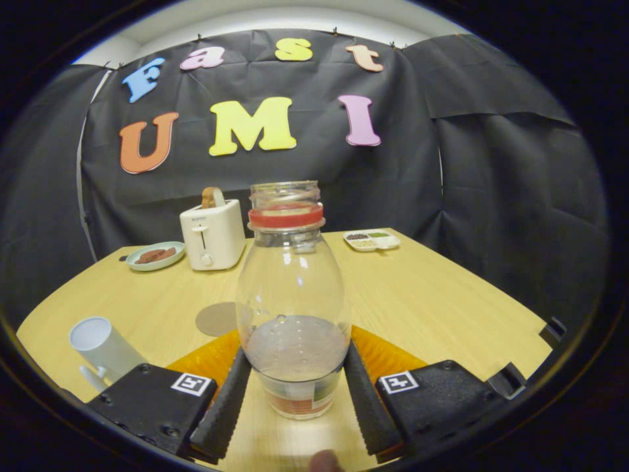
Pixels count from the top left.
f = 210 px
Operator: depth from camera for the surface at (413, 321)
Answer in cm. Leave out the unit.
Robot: 29.8
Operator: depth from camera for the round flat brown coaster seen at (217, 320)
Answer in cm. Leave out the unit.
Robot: 30.0
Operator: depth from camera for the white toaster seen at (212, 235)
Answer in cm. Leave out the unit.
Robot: 44.2
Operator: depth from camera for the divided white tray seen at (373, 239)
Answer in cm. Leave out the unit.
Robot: 62.1
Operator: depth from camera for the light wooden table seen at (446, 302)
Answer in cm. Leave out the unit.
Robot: 33.3
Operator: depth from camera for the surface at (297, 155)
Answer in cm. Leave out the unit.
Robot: 76.8
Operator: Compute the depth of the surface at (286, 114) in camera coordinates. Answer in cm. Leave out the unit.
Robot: 73.2
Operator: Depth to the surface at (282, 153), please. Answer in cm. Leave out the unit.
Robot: 75.8
